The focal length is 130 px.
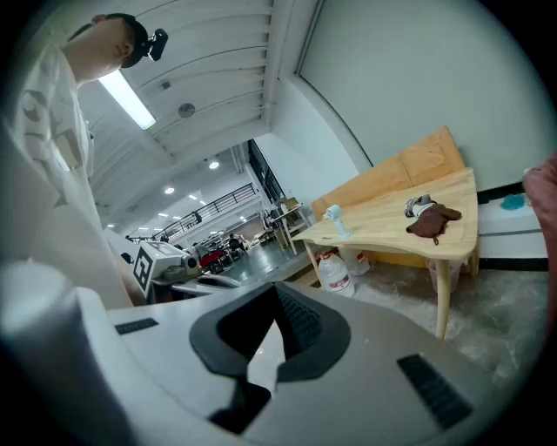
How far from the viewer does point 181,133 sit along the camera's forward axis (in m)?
1.590

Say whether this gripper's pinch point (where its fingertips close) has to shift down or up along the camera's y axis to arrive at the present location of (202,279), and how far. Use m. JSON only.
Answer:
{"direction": "down", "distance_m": 0.044}

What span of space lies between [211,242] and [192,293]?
6214 millimetres

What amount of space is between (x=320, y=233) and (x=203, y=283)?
0.943 m

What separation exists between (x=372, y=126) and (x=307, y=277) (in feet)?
6.283

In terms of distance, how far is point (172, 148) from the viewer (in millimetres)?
1747

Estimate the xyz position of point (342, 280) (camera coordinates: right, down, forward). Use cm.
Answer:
(58.4, 54.2, 105.1)

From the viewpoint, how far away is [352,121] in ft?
3.548

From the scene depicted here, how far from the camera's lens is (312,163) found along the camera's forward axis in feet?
5.901

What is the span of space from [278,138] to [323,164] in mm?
1257

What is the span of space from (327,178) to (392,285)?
4.659ft

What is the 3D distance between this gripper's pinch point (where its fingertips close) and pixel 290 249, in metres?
2.933

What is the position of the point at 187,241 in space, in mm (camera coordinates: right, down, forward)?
(-4480, 1067, 5824)

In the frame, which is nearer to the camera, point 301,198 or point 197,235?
point 301,198

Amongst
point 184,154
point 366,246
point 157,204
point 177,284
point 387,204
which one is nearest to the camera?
point 177,284

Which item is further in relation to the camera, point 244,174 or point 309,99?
point 244,174

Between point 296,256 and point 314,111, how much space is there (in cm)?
216.2

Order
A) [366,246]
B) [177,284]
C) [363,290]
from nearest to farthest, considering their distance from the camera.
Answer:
1. [177,284]
2. [366,246]
3. [363,290]

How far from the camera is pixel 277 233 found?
320.2 centimetres

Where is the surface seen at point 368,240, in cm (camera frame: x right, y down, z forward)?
(36.4, 8.1, 46.1)

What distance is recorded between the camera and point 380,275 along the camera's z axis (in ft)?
3.510

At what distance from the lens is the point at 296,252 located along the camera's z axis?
90.85 inches

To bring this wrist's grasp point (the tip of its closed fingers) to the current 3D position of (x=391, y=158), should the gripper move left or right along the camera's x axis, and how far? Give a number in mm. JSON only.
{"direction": "right", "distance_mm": 869}

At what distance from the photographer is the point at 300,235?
4.389 ft

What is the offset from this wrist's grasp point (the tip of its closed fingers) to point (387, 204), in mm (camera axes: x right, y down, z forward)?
(723, -158, 600)

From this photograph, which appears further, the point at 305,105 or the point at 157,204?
the point at 157,204

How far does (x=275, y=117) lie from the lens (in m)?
1.961
